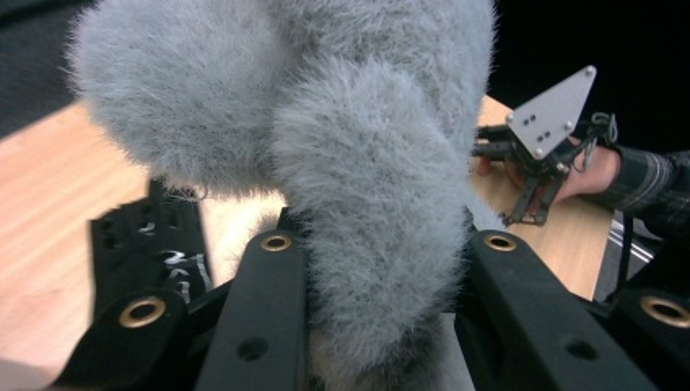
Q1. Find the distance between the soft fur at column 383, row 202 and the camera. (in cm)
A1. about 7.4 cm

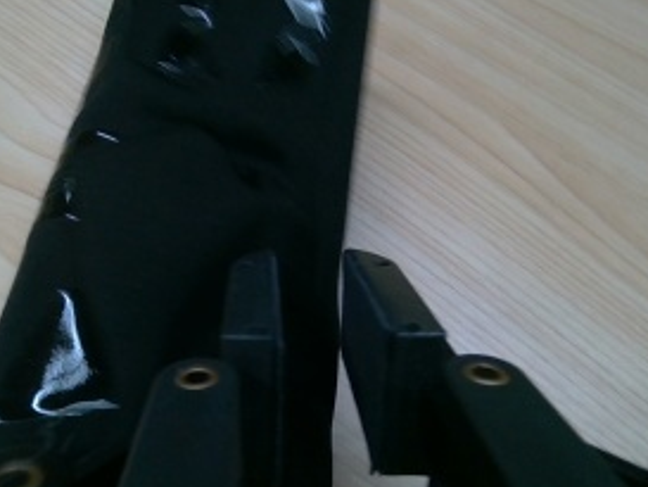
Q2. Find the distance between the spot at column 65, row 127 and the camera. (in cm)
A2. about 16.0 cm

